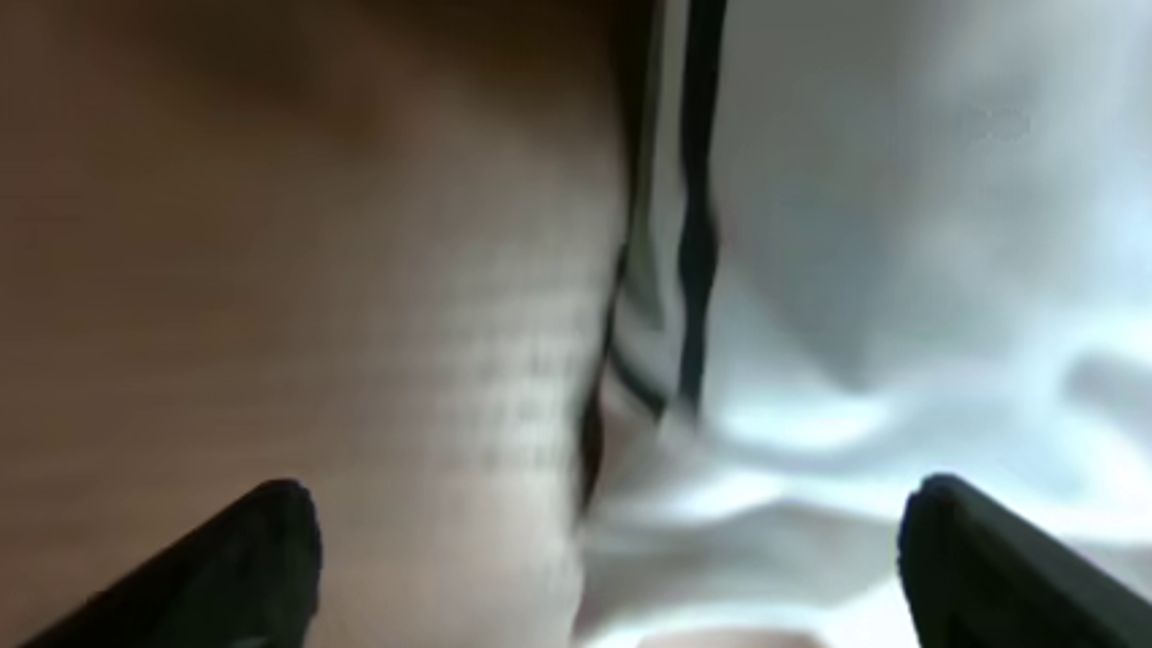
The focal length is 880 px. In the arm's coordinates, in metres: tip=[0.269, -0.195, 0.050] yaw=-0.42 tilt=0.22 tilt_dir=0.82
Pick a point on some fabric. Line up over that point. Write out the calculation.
Fabric: at (1050, 256)
Where the gripper would land: (582, 317)
Error right in the picture: about 0.080 m
Error up in the picture: about 0.013 m
Picture right, in the arm's axes = (cos(yaw), sin(yaw)) = (cos(-0.42), sin(-0.42)) = (0.913, -0.408)
Picture up, in the arm's axes = (-sin(yaw), cos(yaw)) = (0.408, 0.913)
Move = error right * picture right + error up * picture up = 0.080 * (0.913, -0.408) + 0.013 * (0.408, 0.913) = (0.078, -0.021) m
Target = tip + move = (0.269, -0.195) + (0.078, -0.021) = (0.347, -0.216) m
Distance to move = sqrt(0.078^2 + (-0.021)^2) = 0.081 m
Already lined up (within 0.02 m)? 0.081 >= 0.02, so no
